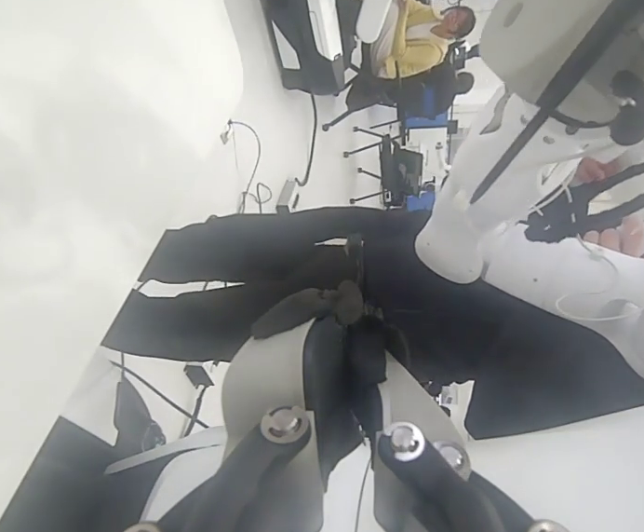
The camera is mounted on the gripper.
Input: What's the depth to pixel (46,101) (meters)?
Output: The distance between the lens and pixel (46,101) is 0.333 m.
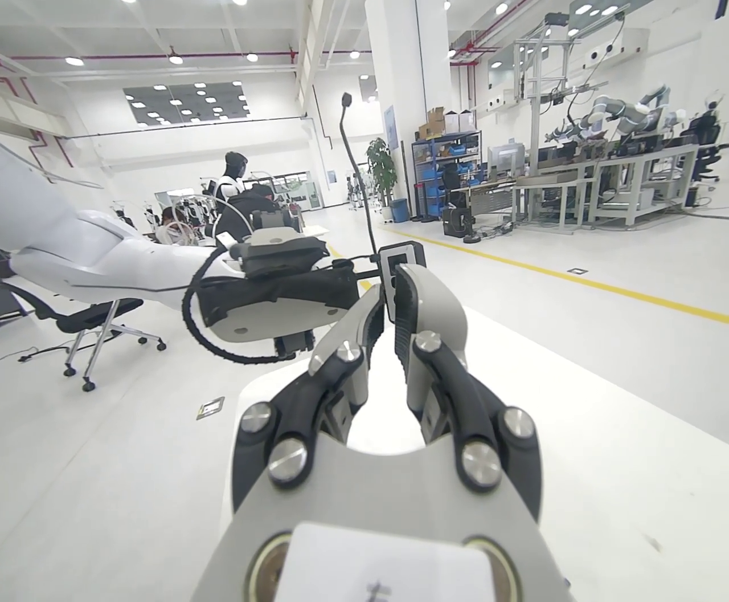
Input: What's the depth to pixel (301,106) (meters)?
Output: The distance between the lens and pixel (301,106) is 6.455 m.
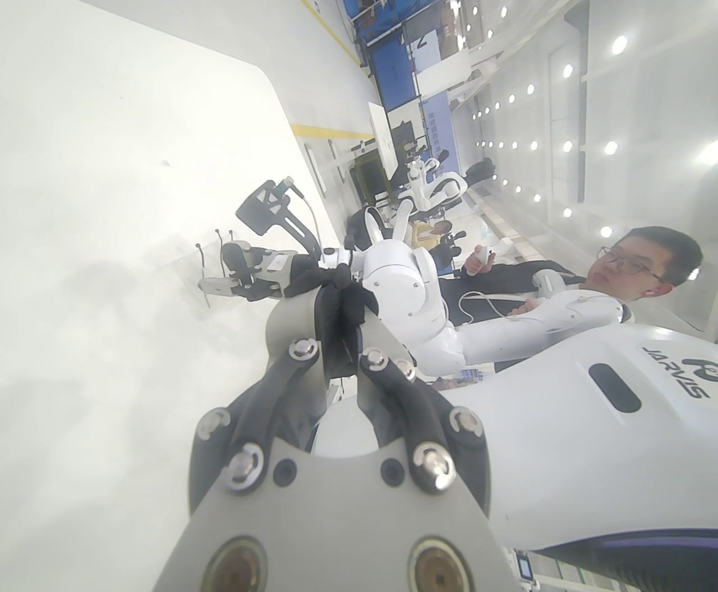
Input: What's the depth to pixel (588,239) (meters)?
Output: The distance between the lens and pixel (588,239) is 4.297 m.
